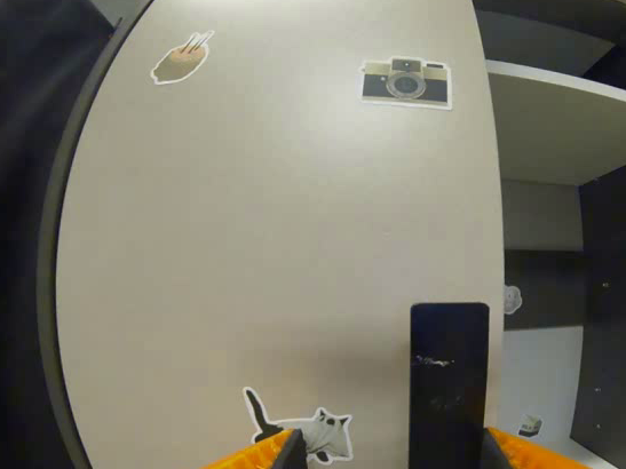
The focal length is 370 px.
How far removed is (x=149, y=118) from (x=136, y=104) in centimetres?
1.9

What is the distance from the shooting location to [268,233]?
0.165 metres

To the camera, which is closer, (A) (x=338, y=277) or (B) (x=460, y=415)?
(B) (x=460, y=415)

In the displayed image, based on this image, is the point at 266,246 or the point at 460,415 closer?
the point at 460,415

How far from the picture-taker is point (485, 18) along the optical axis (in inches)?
12.01

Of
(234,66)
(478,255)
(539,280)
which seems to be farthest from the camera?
(539,280)

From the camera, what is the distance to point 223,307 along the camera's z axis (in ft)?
0.533

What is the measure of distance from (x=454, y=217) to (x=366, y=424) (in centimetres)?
11.6

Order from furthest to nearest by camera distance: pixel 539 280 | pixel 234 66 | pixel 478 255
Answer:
pixel 539 280, pixel 234 66, pixel 478 255

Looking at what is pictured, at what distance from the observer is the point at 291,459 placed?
12.2 centimetres

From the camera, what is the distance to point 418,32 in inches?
7.03

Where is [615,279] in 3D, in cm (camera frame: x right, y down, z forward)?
(36.0, 5.3, 32.8)

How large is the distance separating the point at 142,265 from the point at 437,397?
5.95 inches

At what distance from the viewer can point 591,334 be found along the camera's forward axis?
0.369 meters

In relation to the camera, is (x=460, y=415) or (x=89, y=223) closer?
(x=460, y=415)

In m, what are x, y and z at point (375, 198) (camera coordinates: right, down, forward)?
(0.028, -0.019, 0.162)

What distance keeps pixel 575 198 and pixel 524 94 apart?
29.5 cm

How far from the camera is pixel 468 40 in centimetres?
17.4

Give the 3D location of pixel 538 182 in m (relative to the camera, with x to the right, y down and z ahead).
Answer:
(0.303, -0.090, 0.431)

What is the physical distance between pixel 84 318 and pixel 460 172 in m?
0.216

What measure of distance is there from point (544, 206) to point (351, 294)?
1.334 feet

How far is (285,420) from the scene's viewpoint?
151 mm

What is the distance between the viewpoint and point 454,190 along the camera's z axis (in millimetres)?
158
